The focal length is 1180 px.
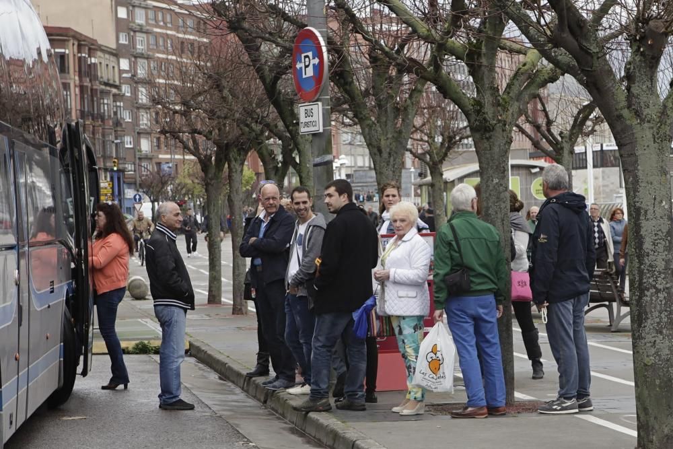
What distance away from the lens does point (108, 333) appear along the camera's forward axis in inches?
466

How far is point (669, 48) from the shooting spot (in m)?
18.6

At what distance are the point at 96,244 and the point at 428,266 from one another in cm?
393

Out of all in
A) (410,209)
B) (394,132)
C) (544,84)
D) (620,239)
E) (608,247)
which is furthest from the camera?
(620,239)

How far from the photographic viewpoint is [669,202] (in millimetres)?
7012

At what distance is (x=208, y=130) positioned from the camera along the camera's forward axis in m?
24.2

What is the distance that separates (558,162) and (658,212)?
1975 centimetres

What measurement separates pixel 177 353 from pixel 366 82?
36.7ft

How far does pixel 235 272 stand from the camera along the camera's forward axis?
23.1 metres

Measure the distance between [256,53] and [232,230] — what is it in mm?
8367

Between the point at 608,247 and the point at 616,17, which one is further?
the point at 608,247

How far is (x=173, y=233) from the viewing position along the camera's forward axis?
1075 centimetres

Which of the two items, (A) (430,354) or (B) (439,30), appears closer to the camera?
(A) (430,354)

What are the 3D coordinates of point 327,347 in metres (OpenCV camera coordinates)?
(-0.08, 1.01, 9.79)

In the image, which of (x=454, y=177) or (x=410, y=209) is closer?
(x=410, y=209)

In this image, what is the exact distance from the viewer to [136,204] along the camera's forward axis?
6931 centimetres

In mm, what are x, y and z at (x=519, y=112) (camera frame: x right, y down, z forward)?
(1648, -1014, 10672)

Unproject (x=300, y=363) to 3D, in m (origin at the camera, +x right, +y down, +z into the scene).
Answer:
(-0.34, 1.31, 11.14)

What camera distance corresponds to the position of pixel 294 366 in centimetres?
1156

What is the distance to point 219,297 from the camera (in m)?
26.1

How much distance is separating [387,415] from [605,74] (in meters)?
3.80

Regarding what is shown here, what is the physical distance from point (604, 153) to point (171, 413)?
202 feet

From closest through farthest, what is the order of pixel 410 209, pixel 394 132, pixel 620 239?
pixel 410 209 < pixel 394 132 < pixel 620 239
